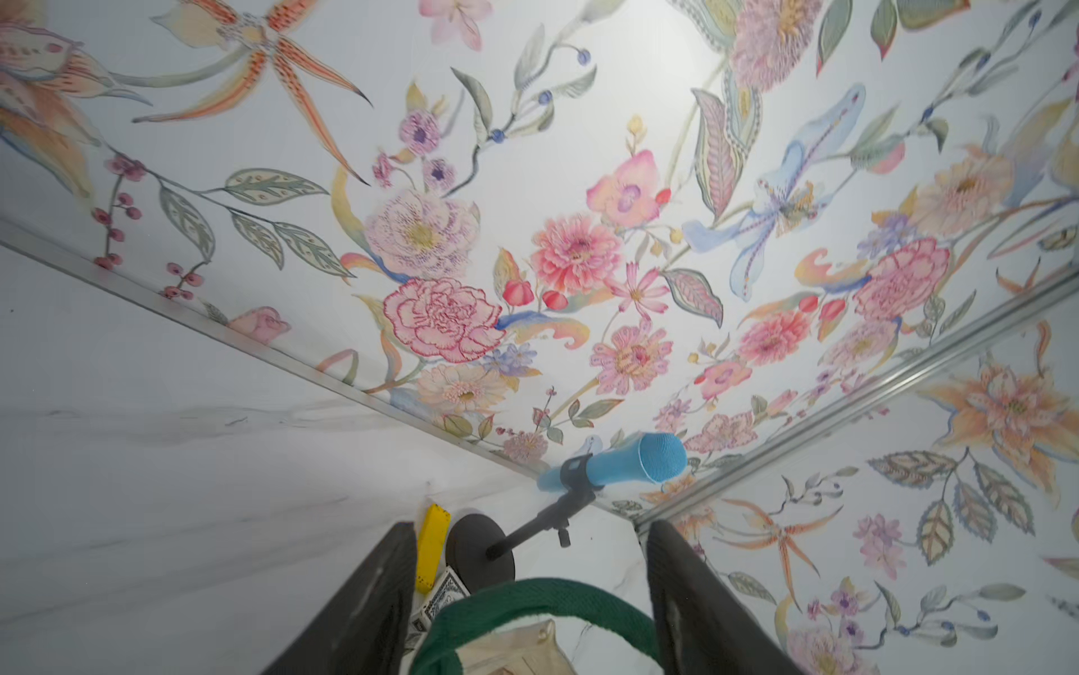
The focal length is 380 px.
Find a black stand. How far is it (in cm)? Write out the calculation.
Position in the image: (481, 547)
Opposite edges: (453, 567), (601, 486)
Apparent span = √((601 - 453)² + (567 - 486)²) = 169 px
Physical span ≈ 20.1 cm
Distance = focal length × physical span / apparent span = 380 × 20.1 / 169 = 45.2 cm
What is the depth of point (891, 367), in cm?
76.2
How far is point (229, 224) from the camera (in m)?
0.385
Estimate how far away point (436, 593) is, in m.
0.409
